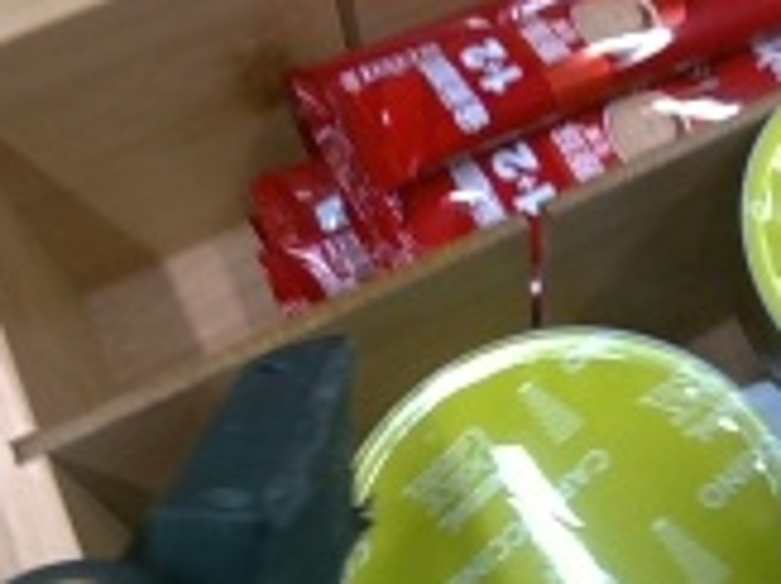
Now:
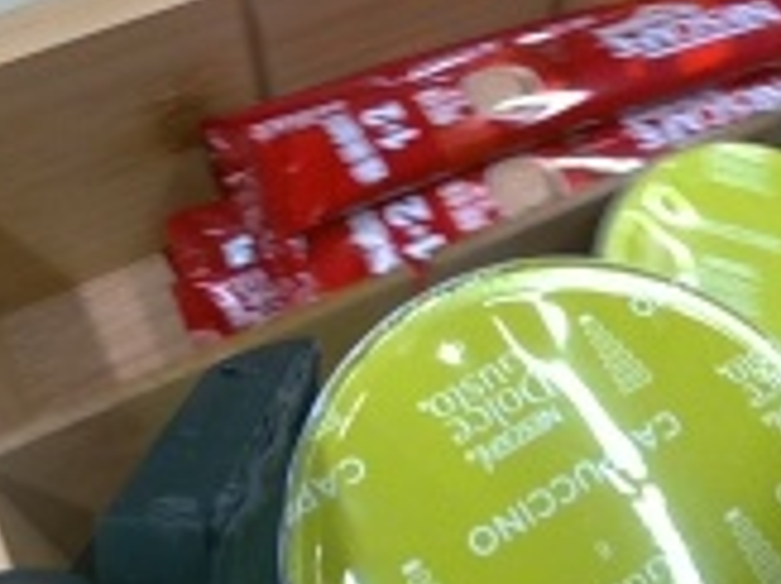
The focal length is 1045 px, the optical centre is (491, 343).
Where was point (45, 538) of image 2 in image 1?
[122, 525]
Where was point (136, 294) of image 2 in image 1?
[224, 266]
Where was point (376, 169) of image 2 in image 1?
[477, 116]
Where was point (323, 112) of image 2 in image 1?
[417, 56]
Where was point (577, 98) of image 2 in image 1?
[700, 25]
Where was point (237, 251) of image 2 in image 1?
[328, 213]
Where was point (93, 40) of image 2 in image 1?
out of view
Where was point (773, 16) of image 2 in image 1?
out of view
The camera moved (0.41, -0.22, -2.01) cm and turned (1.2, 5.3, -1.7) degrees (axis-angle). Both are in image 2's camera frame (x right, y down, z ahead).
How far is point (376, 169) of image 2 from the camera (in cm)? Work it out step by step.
Same point in image 1: (477, 116)
Lens distortion: small
Without the rotation = (477, 116) rotated by (-1.2, -5.3, 1.7) degrees = (387, 136)
Disparity in y = 136 - 169 = -33 px
Pixels from centre = 136 - 343 = -207 px
Depth = (focal length * move down - pixels from centre * move ahead) / disparity = (1045 * (-0.22) - (-207) * (-2.01)) / (-33) = (-229.9 - 416.07) / (-33) = -645.97 / (-33) = 19.6 cm
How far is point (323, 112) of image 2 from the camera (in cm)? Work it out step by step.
Same point in image 1: (417, 56)
Lens distortion: small
Without the rotation = (417, 56) rotated by (-1.2, -5.3, 1.7) degrees = (328, 73)
Disparity in y = 73 - 112 = -39 px
Pixels from centre = 73 - 343 = -270 px
Depth = (focal length * move down - pixels from centre * move ahead) / disparity = (1045 * (-0.22) - (-270) * (-2.01)) / (-39) = (-229.9 - 542.7) / (-39) = -772.6 / (-39) = 19.8 cm
